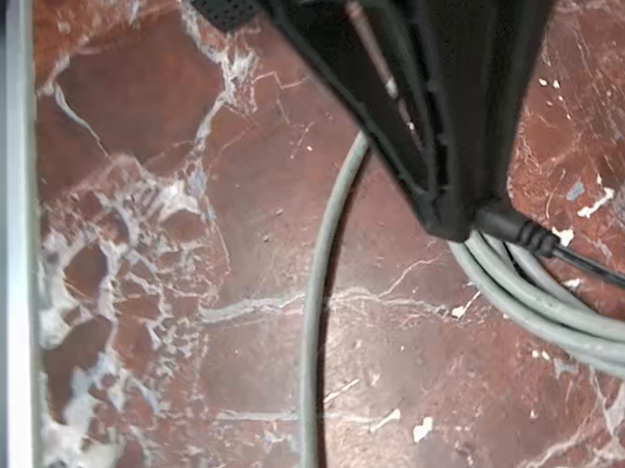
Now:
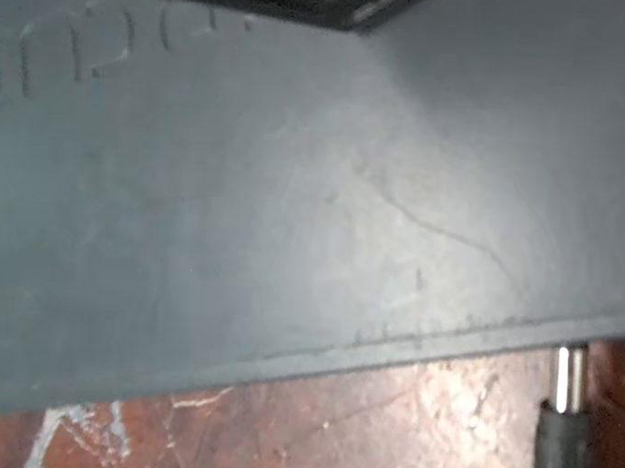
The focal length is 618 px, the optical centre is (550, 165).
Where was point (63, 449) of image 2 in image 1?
[222, 114]
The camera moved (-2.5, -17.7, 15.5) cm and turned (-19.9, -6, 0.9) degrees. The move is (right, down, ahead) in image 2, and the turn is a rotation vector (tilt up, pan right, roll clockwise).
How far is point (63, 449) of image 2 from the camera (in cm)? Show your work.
Match in image 1: (222, 114)
Lens distortion: small, but non-square pixels can throw off triangulation
Estimated depth ≈ 12.7 cm
